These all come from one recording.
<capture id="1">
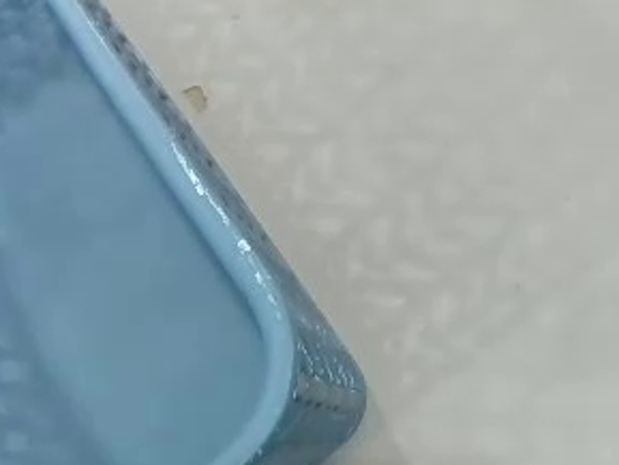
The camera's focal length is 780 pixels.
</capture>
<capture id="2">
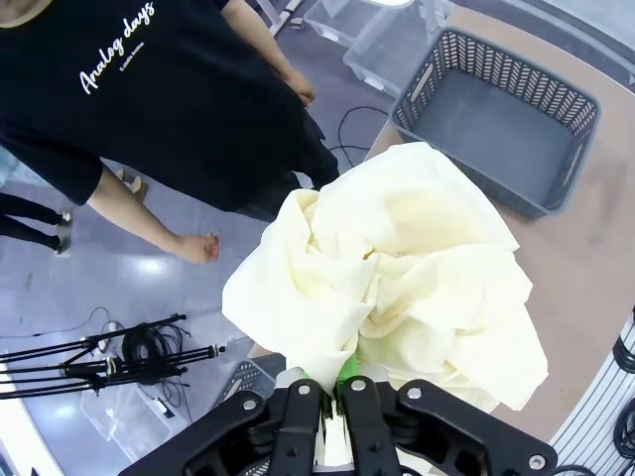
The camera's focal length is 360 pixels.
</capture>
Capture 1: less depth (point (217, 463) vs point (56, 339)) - point (217, 463)
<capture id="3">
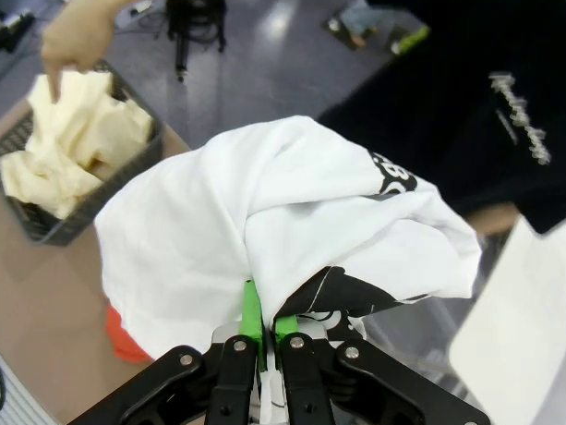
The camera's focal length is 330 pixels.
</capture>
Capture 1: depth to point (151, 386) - 26.6 cm
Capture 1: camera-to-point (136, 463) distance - 26.1 cm
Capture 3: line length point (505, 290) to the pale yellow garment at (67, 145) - 109.0 cm
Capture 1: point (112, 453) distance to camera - 26.4 cm
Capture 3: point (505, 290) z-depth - 80.8 cm
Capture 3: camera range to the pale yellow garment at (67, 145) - 43.5 cm
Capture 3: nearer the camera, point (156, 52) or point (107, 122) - point (107, 122)
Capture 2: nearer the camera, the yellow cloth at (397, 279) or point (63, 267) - the yellow cloth at (397, 279)
